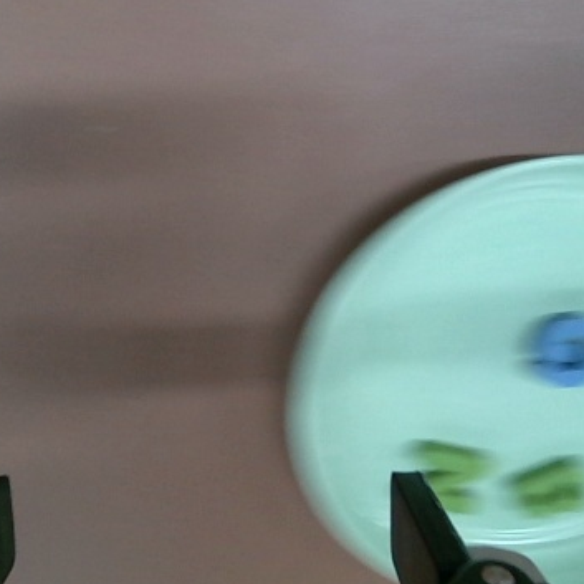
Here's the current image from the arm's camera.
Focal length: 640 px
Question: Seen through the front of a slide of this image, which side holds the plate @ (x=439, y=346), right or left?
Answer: right

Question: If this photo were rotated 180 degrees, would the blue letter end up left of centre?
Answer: yes

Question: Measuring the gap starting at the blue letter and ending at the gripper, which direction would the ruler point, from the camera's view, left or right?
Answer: left

